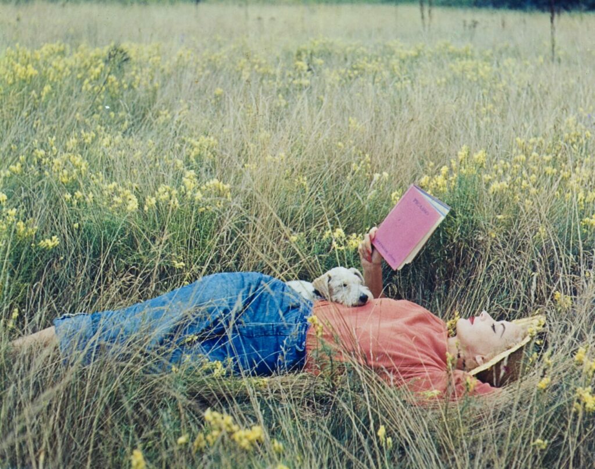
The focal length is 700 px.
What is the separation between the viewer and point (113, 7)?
34.0 feet

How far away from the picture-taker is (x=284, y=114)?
15.7ft

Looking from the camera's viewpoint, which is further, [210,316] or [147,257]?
[147,257]

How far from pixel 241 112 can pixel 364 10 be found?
11.4m

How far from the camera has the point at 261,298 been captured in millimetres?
2896

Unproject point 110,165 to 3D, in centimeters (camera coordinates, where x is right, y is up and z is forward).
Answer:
(-100, 37, 375)

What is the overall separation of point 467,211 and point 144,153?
1.87 metres

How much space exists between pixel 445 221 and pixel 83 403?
2005mm

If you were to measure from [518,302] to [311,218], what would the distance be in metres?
1.11

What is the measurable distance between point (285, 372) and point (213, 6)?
12.0 m

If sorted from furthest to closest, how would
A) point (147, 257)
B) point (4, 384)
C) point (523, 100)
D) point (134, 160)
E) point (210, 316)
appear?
point (523, 100) → point (134, 160) → point (147, 257) → point (210, 316) → point (4, 384)

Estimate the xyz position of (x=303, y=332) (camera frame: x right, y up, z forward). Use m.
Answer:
(0.02, -0.39, 2.81)

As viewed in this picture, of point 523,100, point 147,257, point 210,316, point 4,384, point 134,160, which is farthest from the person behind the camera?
point 523,100

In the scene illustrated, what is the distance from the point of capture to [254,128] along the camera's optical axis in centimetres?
433

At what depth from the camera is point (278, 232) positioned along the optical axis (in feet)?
11.6

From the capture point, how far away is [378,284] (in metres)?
3.15

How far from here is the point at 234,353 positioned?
2.75 m

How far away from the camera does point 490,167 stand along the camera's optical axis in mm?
4031

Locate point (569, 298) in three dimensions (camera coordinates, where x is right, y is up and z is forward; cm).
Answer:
(114, -27, 294)

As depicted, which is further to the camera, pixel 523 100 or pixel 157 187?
pixel 523 100

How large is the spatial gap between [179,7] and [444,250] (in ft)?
34.2

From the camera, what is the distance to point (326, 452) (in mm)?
2141
